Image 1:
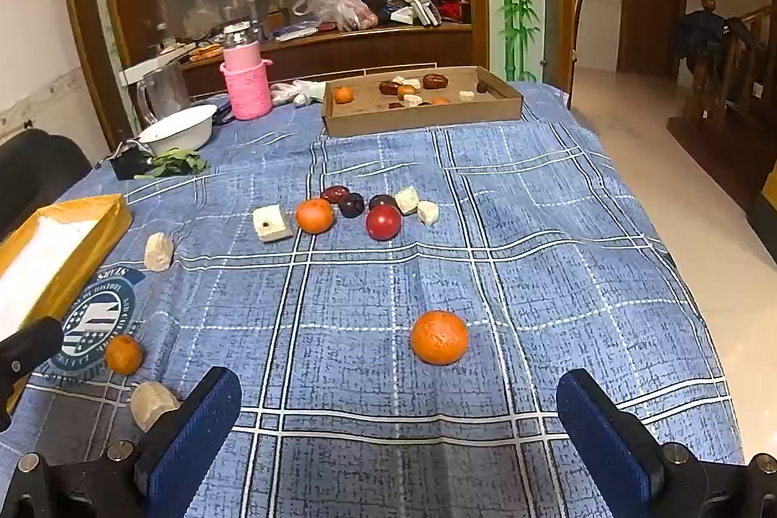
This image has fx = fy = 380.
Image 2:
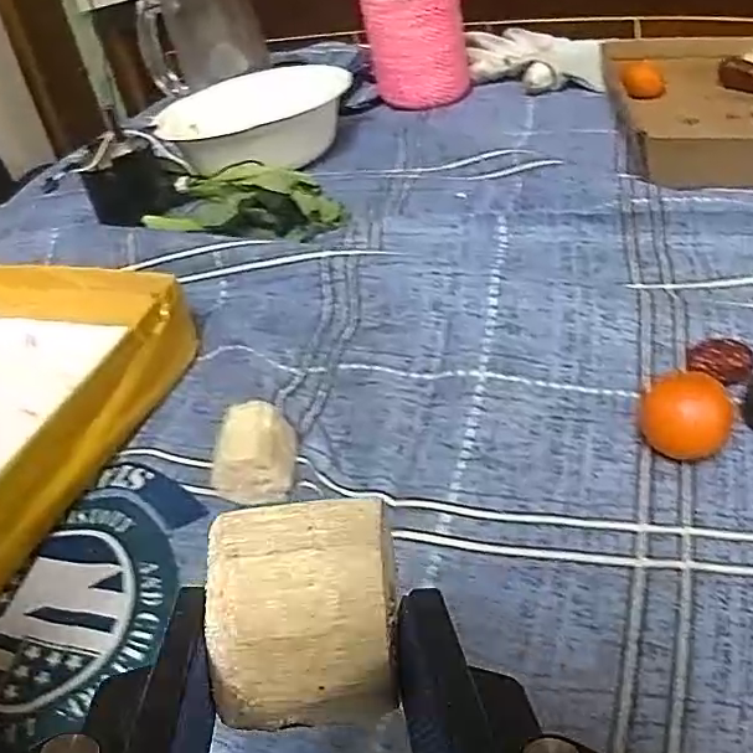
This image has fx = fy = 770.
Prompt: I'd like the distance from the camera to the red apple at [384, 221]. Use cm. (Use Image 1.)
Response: 32.3

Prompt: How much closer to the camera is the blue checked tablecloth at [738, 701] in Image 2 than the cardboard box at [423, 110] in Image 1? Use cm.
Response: 32.9

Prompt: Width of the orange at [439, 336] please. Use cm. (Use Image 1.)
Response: 3.6

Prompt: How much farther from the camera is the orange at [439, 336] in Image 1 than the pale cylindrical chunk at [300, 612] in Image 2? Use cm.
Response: 11.9

